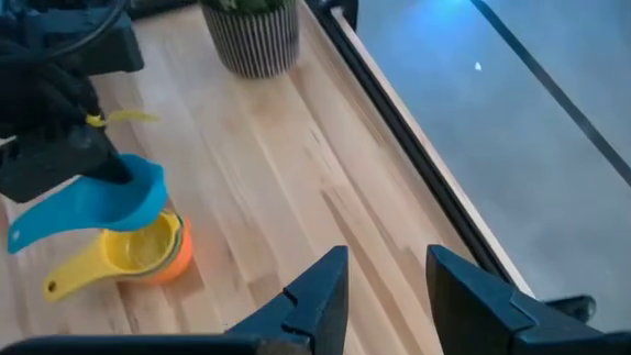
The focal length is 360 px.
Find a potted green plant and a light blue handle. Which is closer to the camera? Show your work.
Potted green plant: at (254, 25), depth: about 45.7 cm
Light blue handle: at (95, 203), depth: about 30.4 cm
Comparison: 30.4 < 45.7
Closer: light blue handle
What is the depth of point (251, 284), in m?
0.433
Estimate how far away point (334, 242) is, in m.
0.465
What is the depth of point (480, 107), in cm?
166.7
